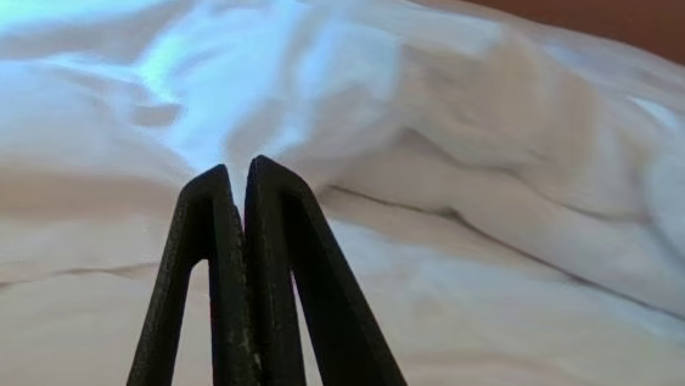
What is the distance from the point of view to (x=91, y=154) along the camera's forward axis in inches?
28.34

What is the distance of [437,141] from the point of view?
860mm

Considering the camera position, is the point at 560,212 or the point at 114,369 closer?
the point at 114,369

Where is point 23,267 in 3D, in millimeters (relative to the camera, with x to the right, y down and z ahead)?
(-259, 60, 608)

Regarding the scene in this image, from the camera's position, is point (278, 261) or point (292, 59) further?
point (292, 59)

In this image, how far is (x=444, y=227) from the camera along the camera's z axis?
89.5cm

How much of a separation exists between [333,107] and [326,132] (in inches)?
0.97

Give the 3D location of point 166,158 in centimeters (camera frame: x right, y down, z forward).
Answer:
(-18.0, -3.5, 78.9)

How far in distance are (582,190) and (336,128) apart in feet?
0.856

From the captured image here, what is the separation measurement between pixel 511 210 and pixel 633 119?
16.3cm

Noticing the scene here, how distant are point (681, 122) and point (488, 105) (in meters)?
0.234

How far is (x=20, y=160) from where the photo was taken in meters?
0.676

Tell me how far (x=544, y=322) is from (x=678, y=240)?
161 millimetres

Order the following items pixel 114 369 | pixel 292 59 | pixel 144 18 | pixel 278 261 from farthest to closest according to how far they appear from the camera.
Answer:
pixel 144 18 → pixel 292 59 → pixel 114 369 → pixel 278 261

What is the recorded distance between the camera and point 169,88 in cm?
90.1

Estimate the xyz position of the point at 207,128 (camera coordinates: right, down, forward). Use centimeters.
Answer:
(-14.8, -7.0, 84.6)

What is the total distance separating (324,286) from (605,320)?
29.11 inches

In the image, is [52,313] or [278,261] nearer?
[278,261]

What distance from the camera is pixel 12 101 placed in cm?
74.5

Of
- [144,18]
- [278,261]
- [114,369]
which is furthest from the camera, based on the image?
[144,18]

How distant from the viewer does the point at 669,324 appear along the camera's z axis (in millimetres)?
834

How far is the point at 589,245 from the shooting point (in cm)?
86.0

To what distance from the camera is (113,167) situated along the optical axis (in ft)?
2.363
